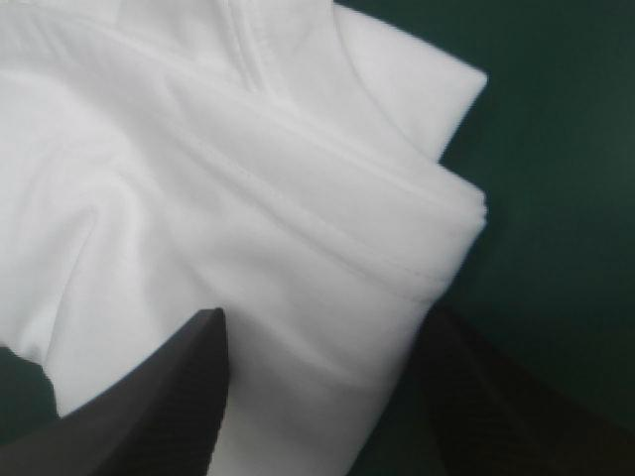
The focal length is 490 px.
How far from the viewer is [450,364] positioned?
100mm

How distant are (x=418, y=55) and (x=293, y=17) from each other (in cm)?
3.4

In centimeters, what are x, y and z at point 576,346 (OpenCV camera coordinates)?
(5.6, 2.8, 10.6)

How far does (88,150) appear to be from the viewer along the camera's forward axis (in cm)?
15.7

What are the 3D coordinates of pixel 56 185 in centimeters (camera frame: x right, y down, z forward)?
(-8.3, -0.9, 15.7)

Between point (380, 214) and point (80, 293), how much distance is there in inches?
3.71

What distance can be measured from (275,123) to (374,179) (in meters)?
0.030

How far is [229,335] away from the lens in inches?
5.27

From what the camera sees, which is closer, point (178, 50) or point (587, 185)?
point (587, 185)

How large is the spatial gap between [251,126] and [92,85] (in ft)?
0.209

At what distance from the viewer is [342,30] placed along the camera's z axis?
0.412ft

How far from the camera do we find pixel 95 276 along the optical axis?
0.146 m

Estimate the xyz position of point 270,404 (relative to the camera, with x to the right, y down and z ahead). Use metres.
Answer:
(-0.012, 0.050, 0.131)

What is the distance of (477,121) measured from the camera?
0.118 meters

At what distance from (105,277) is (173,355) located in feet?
0.204

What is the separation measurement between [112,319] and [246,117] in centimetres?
7.1

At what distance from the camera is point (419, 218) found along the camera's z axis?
0.114m

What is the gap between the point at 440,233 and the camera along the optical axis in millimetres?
114

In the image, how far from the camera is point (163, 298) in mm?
141

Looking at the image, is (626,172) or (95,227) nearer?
(626,172)
